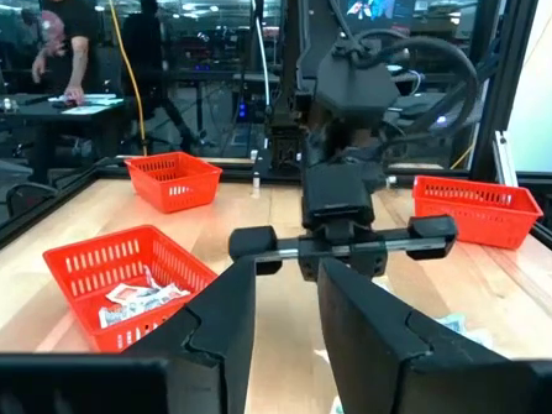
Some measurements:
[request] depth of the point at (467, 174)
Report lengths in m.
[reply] 0.78 m.
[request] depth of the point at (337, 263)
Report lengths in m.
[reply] 0.10 m.
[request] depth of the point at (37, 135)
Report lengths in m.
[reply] 2.02 m.
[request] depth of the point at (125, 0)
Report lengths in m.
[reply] 3.01 m.
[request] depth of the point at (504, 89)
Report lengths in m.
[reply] 0.69 m.
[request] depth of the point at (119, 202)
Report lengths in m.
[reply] 0.65 m.
